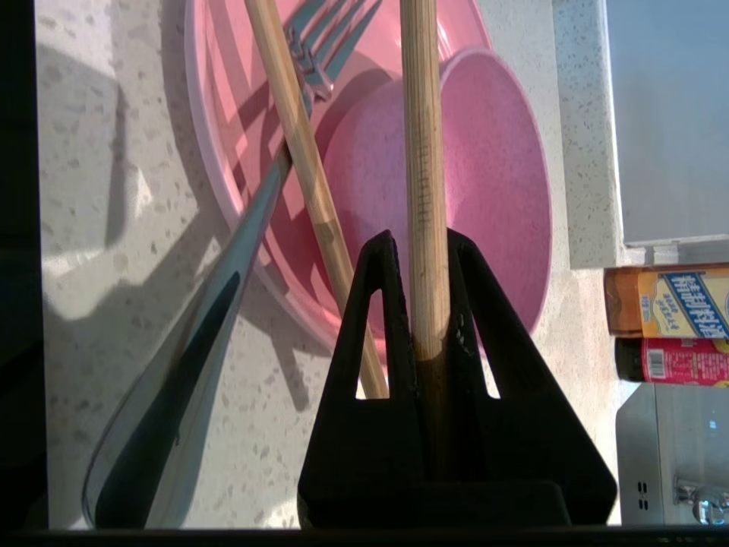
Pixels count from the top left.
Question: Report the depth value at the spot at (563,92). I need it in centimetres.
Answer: Approx. 44 centimetres.

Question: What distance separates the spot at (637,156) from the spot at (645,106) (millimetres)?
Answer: Approx. 40 millimetres.

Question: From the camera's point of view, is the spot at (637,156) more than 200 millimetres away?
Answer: Yes.

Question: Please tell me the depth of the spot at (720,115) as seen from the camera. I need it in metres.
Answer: Approx. 0.37 metres.

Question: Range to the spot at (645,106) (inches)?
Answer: Approx. 16 inches.

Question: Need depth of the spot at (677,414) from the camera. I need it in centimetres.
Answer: Approx. 84 centimetres.

